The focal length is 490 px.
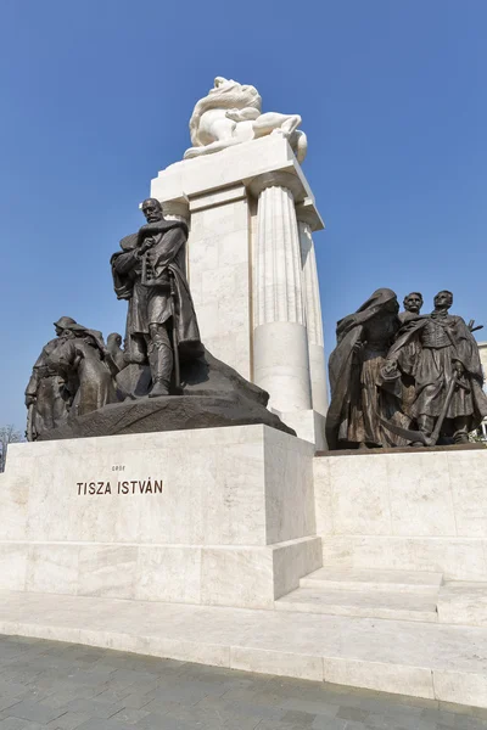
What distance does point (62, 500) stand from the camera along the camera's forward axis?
674 cm

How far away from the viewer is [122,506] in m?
6.32

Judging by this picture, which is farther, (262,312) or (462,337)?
(262,312)

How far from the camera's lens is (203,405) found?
6.61 m

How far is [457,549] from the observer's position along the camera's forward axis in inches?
260

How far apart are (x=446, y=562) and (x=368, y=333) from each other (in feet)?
14.2

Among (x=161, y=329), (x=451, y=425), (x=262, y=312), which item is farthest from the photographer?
(x=262, y=312)

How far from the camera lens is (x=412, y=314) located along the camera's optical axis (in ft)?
31.5

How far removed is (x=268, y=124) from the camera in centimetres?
1385

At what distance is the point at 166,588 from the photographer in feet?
18.1

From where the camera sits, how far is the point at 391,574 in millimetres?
6316

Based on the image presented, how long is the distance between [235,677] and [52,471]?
14.2 ft

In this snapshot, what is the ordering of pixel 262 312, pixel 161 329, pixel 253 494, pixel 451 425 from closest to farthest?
pixel 253 494 < pixel 161 329 < pixel 451 425 < pixel 262 312

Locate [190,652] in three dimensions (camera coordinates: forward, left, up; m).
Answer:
(3.99, 0.43, -2.35)

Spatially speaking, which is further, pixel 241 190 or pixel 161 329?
pixel 241 190

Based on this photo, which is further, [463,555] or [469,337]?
[469,337]

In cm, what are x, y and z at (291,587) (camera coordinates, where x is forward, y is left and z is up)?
(568, -56, -258)

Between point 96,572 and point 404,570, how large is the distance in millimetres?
4104

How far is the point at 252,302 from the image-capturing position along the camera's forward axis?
12.6m

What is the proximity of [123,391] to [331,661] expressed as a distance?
6904 mm

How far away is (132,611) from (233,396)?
3129 millimetres

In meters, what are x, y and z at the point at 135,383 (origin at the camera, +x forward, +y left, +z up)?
(8.27, 1.82, -0.32)

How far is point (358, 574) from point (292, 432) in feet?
8.71
